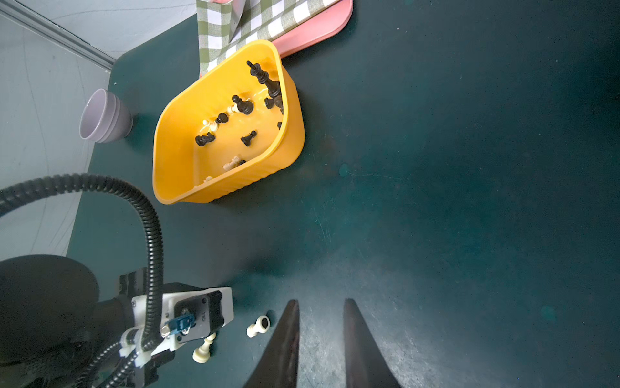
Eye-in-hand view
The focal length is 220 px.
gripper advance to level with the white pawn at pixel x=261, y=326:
105 millimetres.
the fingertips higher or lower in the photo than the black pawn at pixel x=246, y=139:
Lower.
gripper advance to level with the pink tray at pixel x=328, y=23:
325 millimetres.
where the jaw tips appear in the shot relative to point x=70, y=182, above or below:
Below.
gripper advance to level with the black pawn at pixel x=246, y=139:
275 millimetres.
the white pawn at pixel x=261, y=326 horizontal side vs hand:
Left.
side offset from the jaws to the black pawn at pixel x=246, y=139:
Left: 109 millimetres.
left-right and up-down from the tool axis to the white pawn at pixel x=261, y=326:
Left: 65 millimetres / down: 169 millimetres.
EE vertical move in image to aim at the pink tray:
Up.
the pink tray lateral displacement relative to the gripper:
Right: 17 millimetres.
